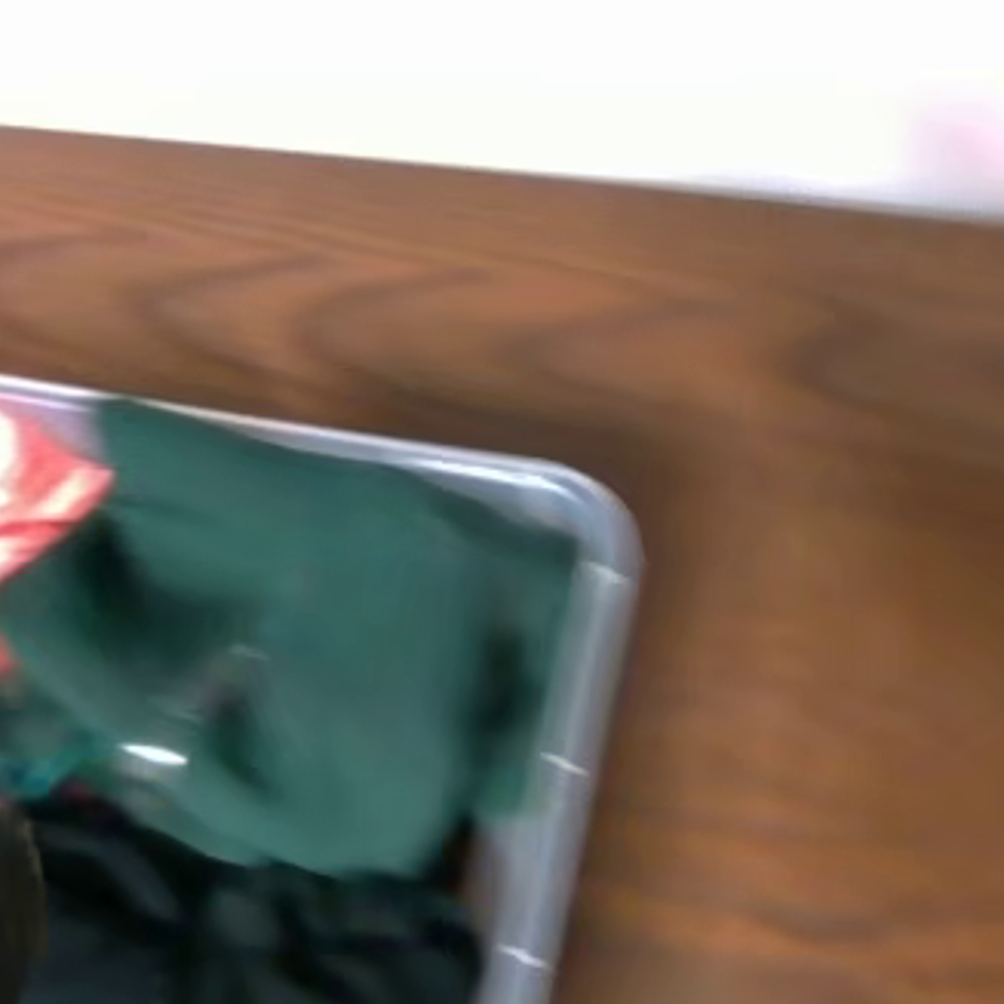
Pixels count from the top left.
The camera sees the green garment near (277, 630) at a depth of 30.2 cm.
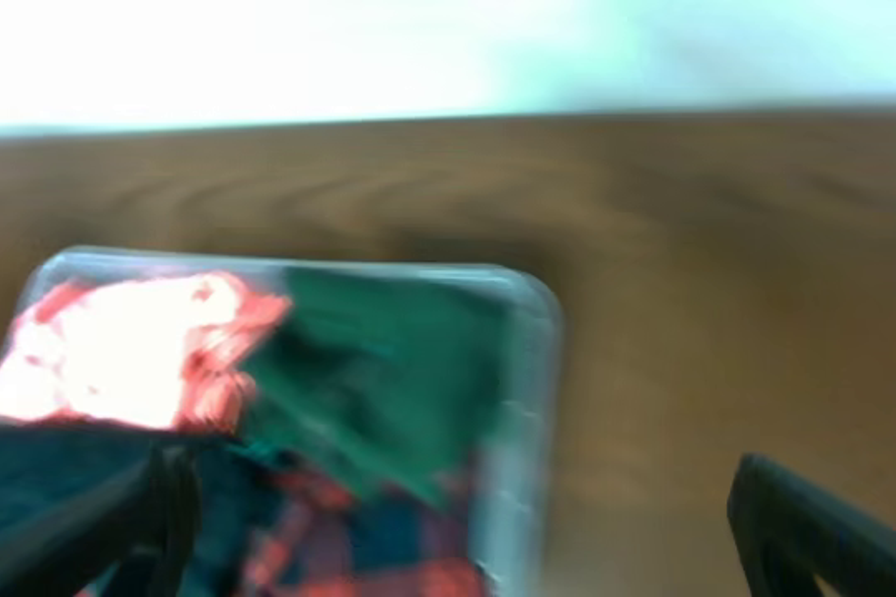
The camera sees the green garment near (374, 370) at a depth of 33.9 cm.
